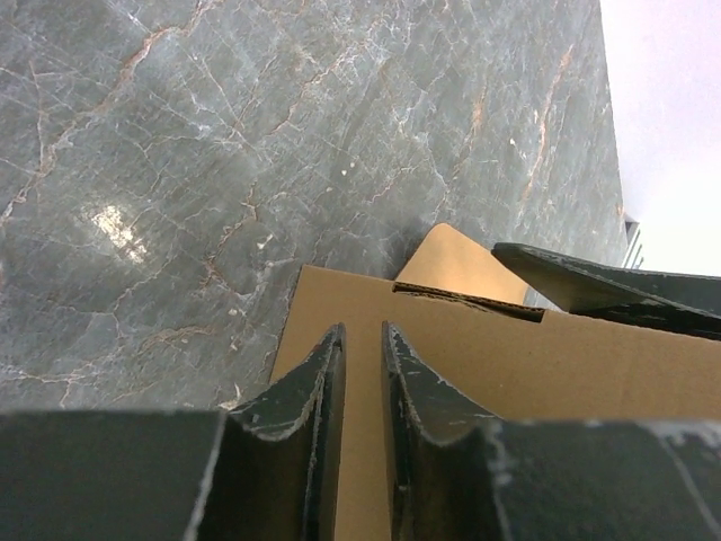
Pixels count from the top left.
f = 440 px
- depth of the spot at pixel 646,383
Use cm. Leave out the unit.
= 11.5
- Guess how far the spot at pixel 588,139 is from the lens. Use cm. Leave out the unit.
= 47.3
- What's the z-distance of the spot at pixel 684,344 from the camera? Use cm. Leave out the unit.
= 11.2
- Estimate the distance between the camera and the spot at pixel 127,58. Use cm. Leave out the unit.
= 15.0
- need distance the spot at pixel 588,139 to the spot at pixel 684,344
Use cm. Leave out the unit.
= 42.6
- Does the gap between the lens and the spot at pixel 408,329 exceed 29 cm? (Y/N)
= N
